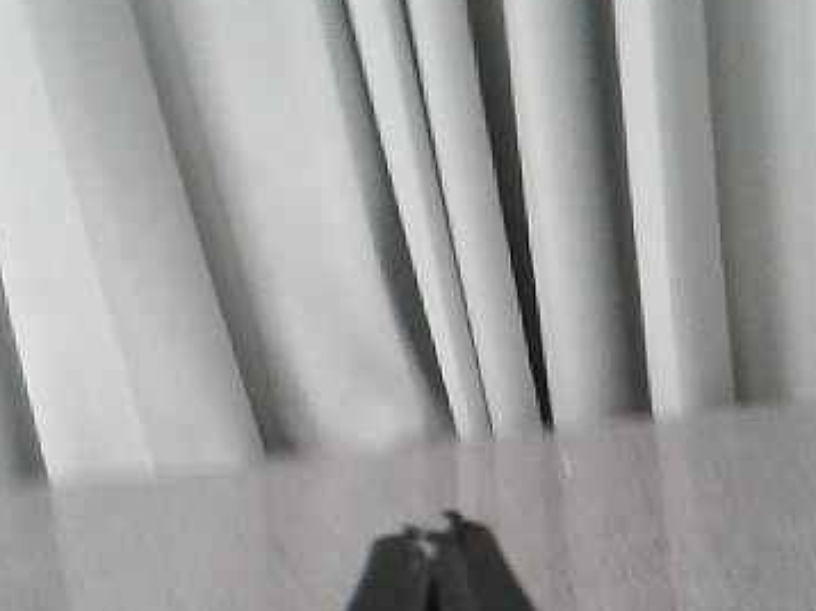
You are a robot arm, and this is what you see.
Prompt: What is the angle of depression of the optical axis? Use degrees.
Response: 11°.

